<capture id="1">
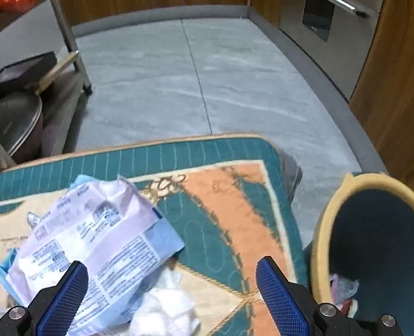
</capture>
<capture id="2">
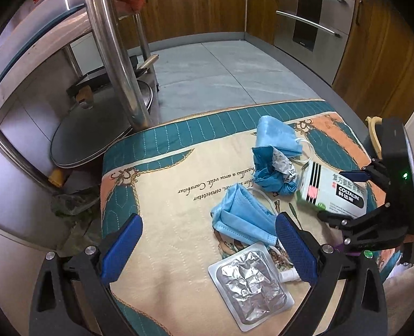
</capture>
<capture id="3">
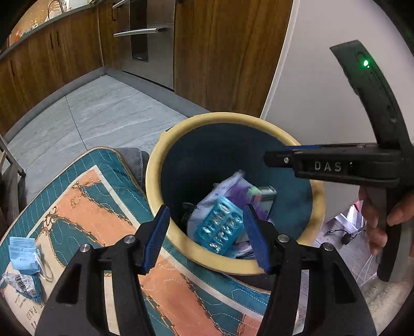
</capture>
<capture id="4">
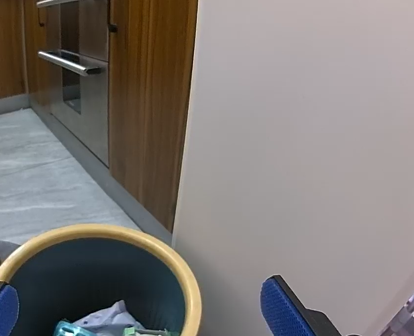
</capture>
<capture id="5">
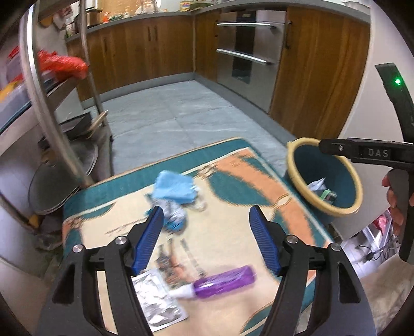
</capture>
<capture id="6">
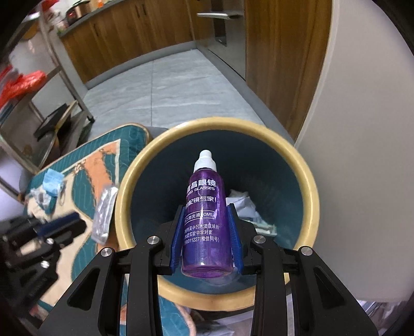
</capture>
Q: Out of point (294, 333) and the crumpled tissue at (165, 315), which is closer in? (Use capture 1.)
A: Point (294, 333) is nearer the lens.
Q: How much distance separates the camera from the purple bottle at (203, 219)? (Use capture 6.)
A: That's 97 millimeters.
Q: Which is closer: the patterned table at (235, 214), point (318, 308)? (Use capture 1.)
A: I'd say point (318, 308).
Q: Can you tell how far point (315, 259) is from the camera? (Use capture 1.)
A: I'd estimate 212 millimeters.
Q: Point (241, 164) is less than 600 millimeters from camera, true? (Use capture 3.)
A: yep
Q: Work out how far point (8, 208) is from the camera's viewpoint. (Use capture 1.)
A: I'd estimate 264 millimeters.
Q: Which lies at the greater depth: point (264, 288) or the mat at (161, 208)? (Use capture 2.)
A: That would be the mat at (161, 208).
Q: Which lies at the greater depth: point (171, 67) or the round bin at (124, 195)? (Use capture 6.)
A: That's point (171, 67).
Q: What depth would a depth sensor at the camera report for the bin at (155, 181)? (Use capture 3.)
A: 180 millimeters, roughly.
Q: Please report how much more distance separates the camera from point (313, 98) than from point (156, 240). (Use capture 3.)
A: Point (313, 98) is 132 millimeters farther back.
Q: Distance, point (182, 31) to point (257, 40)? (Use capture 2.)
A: About 639 millimeters apart.
